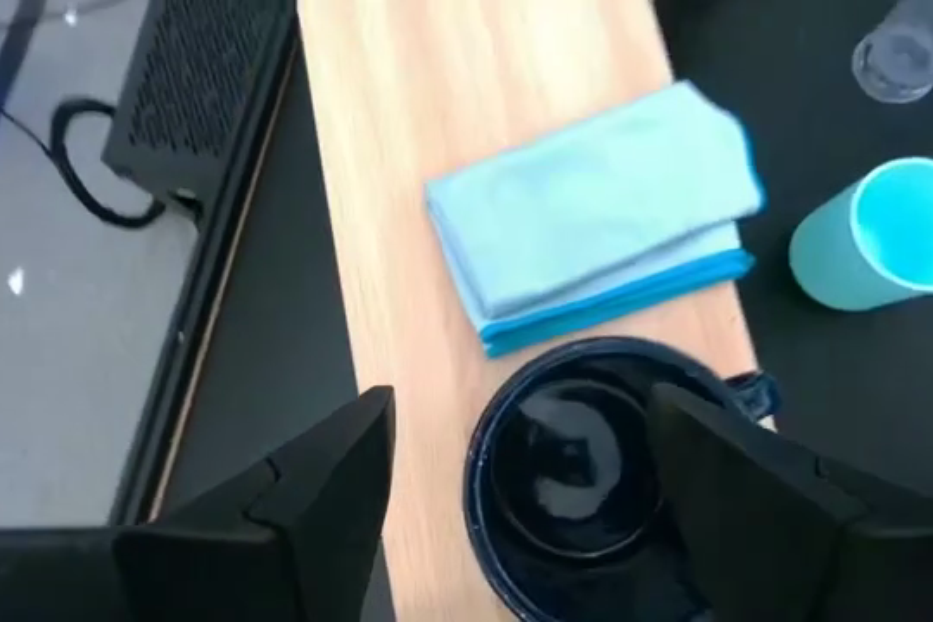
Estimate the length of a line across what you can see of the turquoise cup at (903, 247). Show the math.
True size ≈ 8.8 cm
Endpoints: (893, 161), (910, 298)
Size in pixels = √((910 − 893)² + (298 − 161)²) = 138 px
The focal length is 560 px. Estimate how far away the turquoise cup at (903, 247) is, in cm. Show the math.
Depth = focal length × true size / size in pixels = 560 × 8.8 / 138 = 35.7 cm
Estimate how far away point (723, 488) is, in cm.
8.0
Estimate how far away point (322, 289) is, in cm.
43.9
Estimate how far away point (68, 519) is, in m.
1.283
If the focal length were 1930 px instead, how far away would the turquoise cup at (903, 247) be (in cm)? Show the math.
Depth = focal length × true size / size in pixels = 1930 × 8.8 / 138 = 123.1 cm
